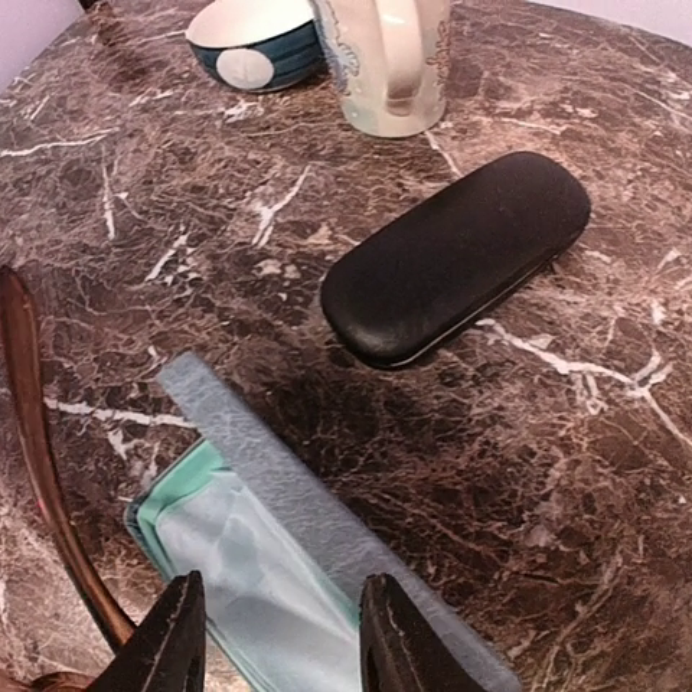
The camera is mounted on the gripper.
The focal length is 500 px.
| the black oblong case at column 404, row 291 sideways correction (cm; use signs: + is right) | +5.5 |
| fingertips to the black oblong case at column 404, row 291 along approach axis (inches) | 5.8 |
